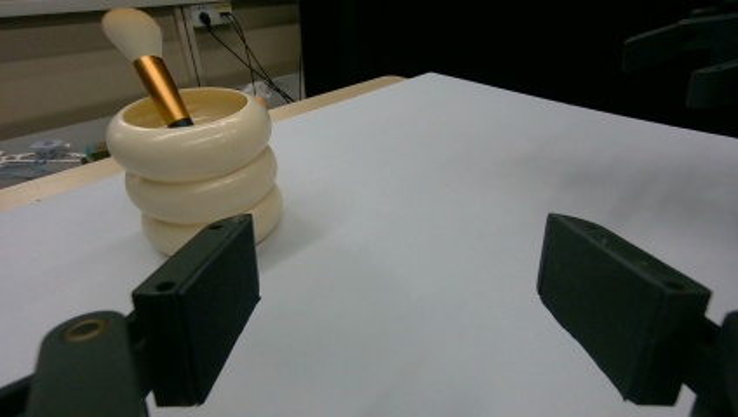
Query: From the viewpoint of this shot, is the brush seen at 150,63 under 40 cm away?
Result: Yes.
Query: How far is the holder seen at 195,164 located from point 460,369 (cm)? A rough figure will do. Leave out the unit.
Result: 19
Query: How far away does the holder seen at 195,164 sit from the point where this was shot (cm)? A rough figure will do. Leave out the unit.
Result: 22
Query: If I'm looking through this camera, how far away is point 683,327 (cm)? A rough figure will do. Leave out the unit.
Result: 6
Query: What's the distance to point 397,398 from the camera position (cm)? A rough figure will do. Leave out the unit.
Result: 19
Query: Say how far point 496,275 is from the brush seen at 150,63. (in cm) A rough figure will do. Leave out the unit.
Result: 28
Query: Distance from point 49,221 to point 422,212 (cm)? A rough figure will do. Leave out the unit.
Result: 31
